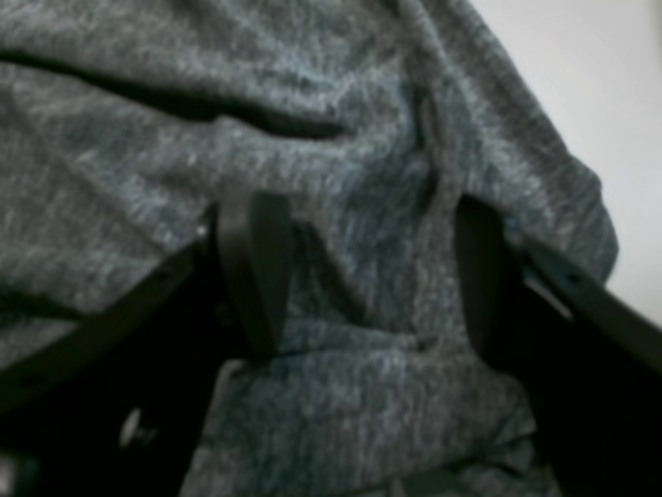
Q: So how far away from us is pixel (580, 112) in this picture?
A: Depth: 12.3 centimetres.
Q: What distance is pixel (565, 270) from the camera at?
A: The depth is 6.8 centimetres.
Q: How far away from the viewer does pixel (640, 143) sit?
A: I'd say 12.0 centimetres.
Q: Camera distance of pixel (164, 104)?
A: It's 11.9 centimetres away.
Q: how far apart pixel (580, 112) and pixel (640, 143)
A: ~2.3 centimetres
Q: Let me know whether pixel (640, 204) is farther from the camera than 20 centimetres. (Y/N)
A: N
